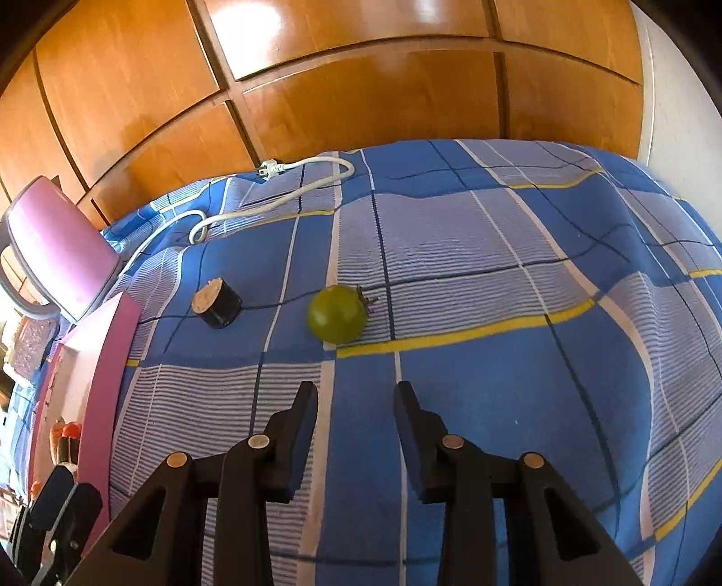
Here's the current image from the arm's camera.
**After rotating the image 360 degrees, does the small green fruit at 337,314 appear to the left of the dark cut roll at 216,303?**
No

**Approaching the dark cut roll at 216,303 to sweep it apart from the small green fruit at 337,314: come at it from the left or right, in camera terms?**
Right

